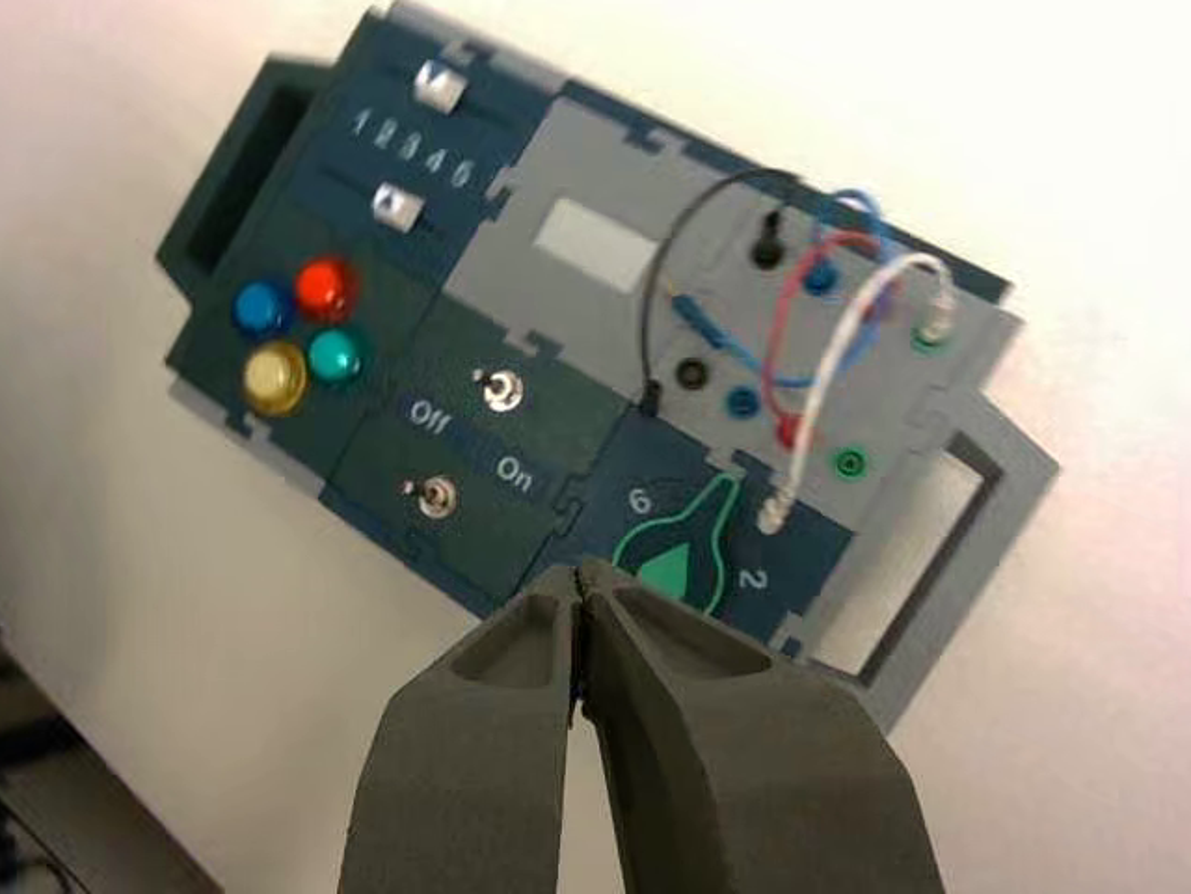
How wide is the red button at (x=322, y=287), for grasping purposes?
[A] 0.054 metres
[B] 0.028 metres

[B] 0.028 metres

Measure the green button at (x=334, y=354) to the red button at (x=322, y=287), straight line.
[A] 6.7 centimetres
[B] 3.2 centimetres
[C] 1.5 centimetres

[B] 3.2 centimetres

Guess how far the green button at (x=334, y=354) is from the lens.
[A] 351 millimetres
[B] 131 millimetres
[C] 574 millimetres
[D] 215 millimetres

[A] 351 millimetres

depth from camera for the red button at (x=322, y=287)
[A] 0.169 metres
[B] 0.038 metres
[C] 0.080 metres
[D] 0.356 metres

[D] 0.356 metres

